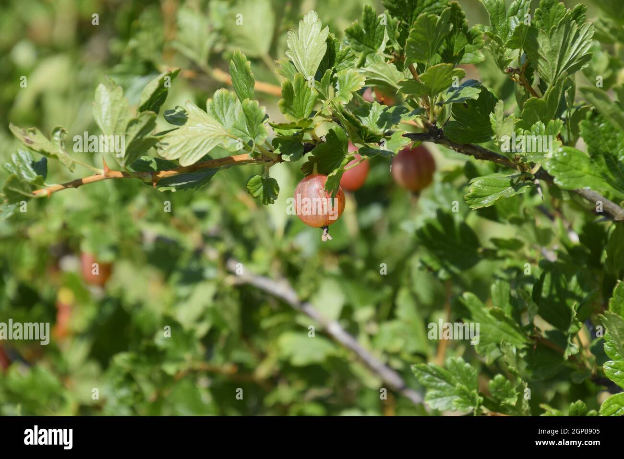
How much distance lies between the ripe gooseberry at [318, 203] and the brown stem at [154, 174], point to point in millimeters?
roughly 47 millimeters
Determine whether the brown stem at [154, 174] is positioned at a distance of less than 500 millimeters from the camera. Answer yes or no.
yes
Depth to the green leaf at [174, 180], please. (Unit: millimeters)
roughly 256 millimeters
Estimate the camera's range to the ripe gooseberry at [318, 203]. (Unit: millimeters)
roughly 263 millimeters
